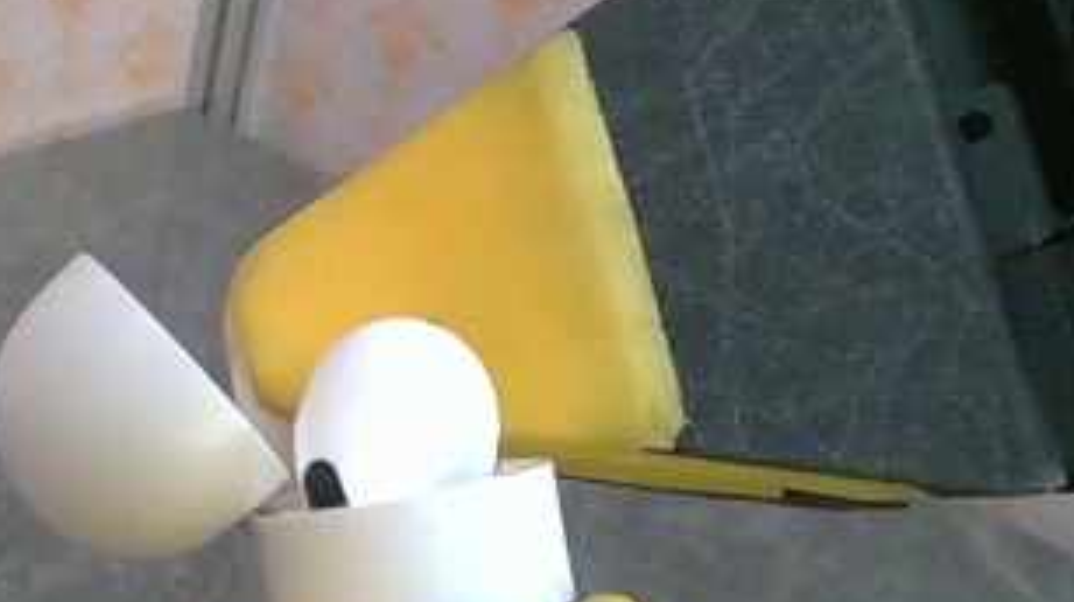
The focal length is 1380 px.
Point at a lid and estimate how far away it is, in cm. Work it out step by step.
Pixel: (131, 414)
Opposite edges: (11, 327), (213, 541)
Apparent span = √((213 - 11)² + (541 - 327)²) = 294 px
Physical span ≈ 1.9 cm
Distance from the camera = focal length · physical span / apparent span = 1380 · 1.9 / 294 = 8.9 cm
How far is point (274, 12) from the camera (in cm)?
94.5
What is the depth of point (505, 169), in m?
0.11
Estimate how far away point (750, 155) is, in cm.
11.2
